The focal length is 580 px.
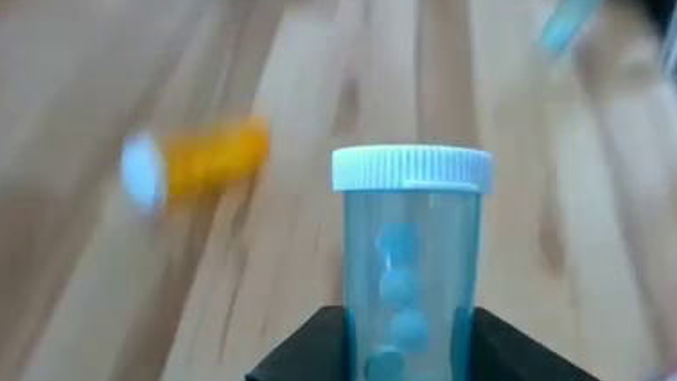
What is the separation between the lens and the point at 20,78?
0.285m

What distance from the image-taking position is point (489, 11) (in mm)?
472

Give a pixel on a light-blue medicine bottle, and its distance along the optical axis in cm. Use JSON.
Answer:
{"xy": [406, 248], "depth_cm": 8.8}

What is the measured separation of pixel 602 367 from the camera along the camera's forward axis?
262 millimetres

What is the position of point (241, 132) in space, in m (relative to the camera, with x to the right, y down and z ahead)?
(-0.045, -0.027, 0.275)

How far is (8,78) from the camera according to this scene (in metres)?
0.283

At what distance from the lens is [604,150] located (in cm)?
38.4

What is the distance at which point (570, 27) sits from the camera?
0.446 m

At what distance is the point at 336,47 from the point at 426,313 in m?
0.308

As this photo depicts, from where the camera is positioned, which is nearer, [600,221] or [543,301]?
[543,301]

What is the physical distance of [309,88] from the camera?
0.340m

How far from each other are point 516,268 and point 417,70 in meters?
0.155

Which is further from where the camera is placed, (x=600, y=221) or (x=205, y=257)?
(x=600, y=221)

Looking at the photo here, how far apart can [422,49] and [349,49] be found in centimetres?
5.7

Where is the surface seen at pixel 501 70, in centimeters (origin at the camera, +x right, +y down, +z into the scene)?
(11.6, -8.4, 41.5)

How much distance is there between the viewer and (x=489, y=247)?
295 millimetres

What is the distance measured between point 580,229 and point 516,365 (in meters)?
0.271

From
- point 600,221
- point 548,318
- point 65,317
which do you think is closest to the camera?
point 65,317
